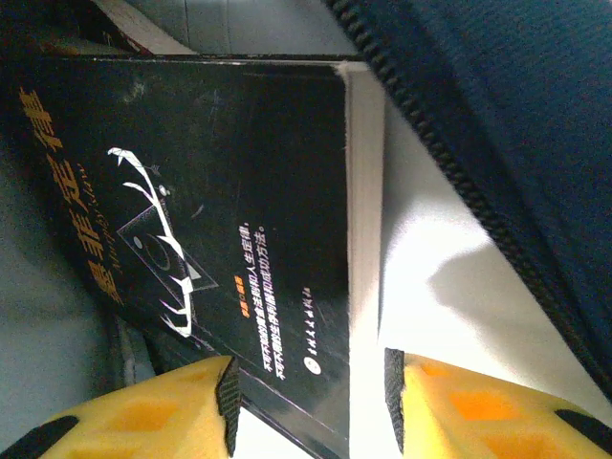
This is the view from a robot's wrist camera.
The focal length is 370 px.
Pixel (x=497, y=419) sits 0.06 m from the camera.
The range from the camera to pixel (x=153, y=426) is 0.06 m.
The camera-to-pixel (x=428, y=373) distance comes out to 0.08 m.
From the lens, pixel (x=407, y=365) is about 0.08 m away.
